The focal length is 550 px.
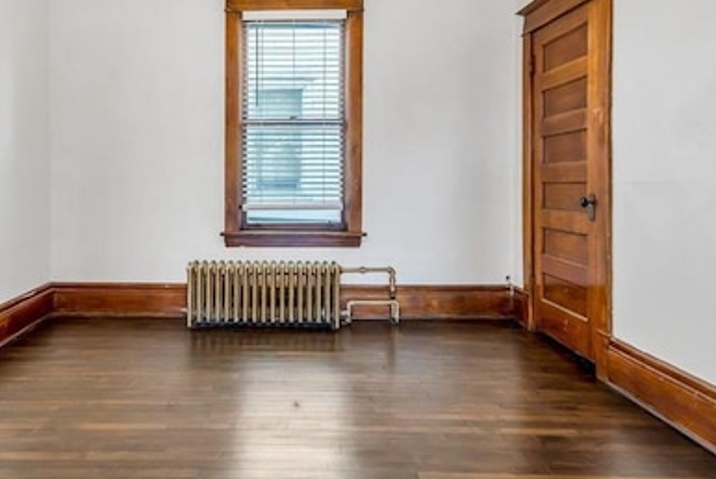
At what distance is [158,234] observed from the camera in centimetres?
418

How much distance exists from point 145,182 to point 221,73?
1.05 metres

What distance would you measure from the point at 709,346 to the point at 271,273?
8.42 ft

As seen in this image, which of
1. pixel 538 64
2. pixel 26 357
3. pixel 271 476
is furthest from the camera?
pixel 538 64

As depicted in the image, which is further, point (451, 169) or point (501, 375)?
point (451, 169)

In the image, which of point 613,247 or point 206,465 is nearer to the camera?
point 206,465

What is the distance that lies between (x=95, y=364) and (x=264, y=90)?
2314mm

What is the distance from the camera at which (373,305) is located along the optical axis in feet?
14.4

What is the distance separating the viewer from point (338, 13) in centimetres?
412

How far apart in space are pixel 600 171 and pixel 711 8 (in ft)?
3.40

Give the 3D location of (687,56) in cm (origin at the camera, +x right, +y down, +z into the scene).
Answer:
(144, -82, 257)

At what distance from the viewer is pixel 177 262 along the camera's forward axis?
4214mm

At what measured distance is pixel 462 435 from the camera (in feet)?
8.32

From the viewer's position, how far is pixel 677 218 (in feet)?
8.86

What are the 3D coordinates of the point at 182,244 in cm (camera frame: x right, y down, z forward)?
(-139, 3, 421)

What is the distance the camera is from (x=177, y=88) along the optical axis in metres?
4.05

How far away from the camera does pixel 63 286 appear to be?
4.11m

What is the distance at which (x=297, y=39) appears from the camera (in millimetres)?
4149

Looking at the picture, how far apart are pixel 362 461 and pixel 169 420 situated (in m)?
0.89

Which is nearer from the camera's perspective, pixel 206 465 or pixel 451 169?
pixel 206 465

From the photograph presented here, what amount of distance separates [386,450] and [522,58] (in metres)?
3.10

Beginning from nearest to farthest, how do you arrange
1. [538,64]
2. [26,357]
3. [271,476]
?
[271,476]
[26,357]
[538,64]

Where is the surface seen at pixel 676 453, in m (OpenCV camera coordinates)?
(1.25, 0.84, 2.52)
